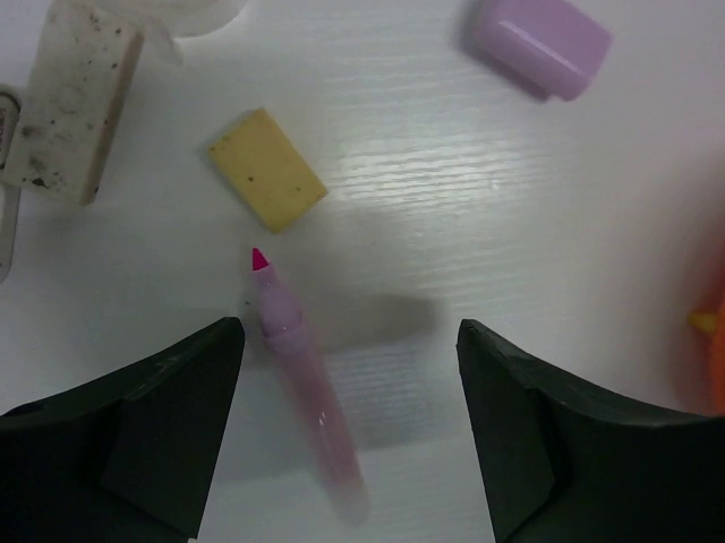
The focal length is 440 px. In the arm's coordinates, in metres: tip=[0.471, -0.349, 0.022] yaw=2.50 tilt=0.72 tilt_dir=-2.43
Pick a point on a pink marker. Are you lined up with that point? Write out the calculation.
Pink marker: at (300, 367)
Spot straight below the gripper: (344, 317)
Gap right in the picture ~ -0.017 m
Gap up in the picture ~ -0.016 m
Picture right, in the arm's axes = (cos(yaw), sin(yaw)) = (cos(2.50), sin(2.50)) = (-0.801, 0.598)
Picture up, in the arm's axes = (-sin(yaw), cos(yaw)) = (-0.598, -0.801)
Move = gap right * picture right + gap up * picture up = -0.017 * (-0.801, 0.598) + (-0.016) * (-0.598, -0.801) = (0.023, 0.003) m
Goal = tip + move = (0.471, -0.349) + (0.023, 0.003) = (0.494, -0.346) m
Length of the move = sqrt(0.023**2 + 0.003**2) = 0.023 m
Lined up (within 0.02 m)? 0.023 >= 0.02, so no
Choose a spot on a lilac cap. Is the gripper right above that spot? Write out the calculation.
Lilac cap: at (547, 40)
Spot straight below the gripper: (344, 317)
Gap right in the picture ~ 0.061 m
Gap up in the picture ~ 0.089 m
Picture right, in the arm's axes = (cos(yaw), sin(yaw)) = (cos(2.50), sin(2.50)) = (-0.801, 0.598)
Picture up, in the arm's axes = (-sin(yaw), cos(yaw)) = (-0.598, -0.801)
Move = gap right * picture right + gap up * picture up = 0.061 * (-0.801, 0.598) + 0.089 * (-0.598, -0.801) = (-0.102, -0.035) m
Goal = tip + move = (0.471, -0.349) + (-0.102, -0.035) = (0.369, -0.384) m
Length of the move = sqrt((-0.102)**2 + (-0.035)**2) = 0.108 m
Lined up (within 0.02 m)? 0.108 >= 0.02, so no
